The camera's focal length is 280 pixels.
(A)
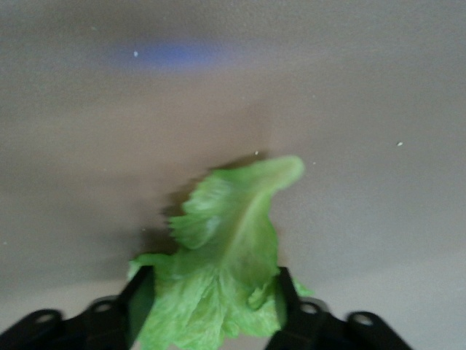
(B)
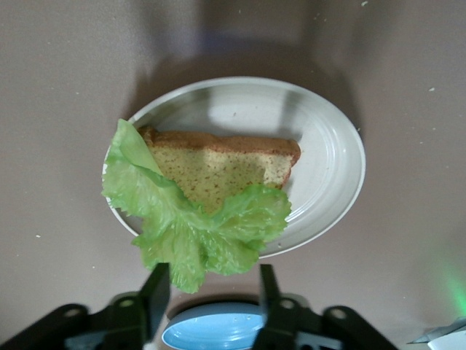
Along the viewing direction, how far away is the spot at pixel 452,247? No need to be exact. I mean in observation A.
22 cm.
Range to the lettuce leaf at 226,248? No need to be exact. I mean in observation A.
14 cm.
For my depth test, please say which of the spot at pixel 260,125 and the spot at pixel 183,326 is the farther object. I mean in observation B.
The spot at pixel 183,326.
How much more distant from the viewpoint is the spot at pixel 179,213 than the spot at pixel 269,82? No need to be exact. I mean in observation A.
3 cm.
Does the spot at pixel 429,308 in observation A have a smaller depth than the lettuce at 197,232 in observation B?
No.
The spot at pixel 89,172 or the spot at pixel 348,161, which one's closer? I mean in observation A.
The spot at pixel 89,172.
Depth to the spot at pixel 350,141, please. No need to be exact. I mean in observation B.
19 cm.
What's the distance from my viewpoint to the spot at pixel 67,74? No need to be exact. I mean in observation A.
9 cm.
